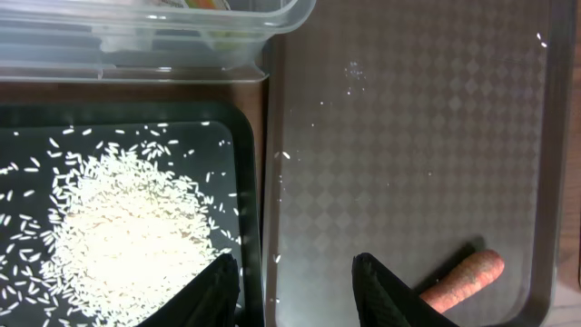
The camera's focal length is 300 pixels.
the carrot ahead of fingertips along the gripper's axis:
119 mm
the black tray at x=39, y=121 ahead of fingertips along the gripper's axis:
109 mm
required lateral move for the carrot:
right
